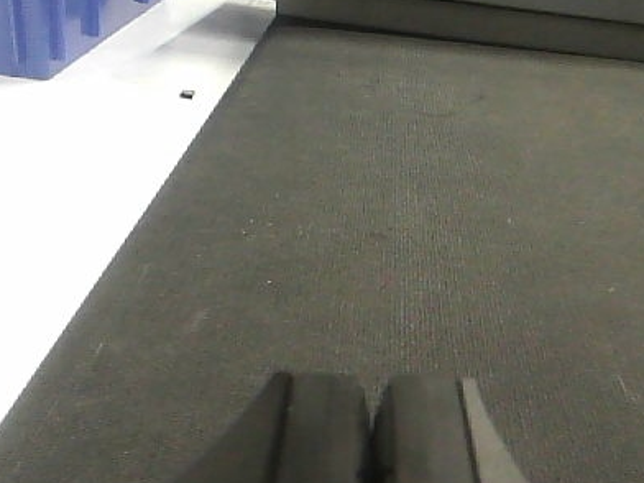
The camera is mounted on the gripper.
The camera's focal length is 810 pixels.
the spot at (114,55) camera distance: 842 mm
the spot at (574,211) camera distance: 548 mm
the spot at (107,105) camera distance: 706 mm
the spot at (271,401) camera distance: 106 mm
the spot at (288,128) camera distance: 658 mm
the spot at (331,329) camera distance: 384 mm
